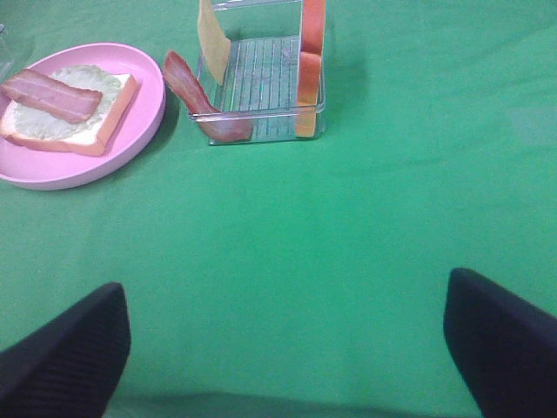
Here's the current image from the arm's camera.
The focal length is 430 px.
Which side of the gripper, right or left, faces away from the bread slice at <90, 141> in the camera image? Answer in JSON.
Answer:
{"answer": "right"}
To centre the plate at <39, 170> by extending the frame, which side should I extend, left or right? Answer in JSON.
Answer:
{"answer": "left"}
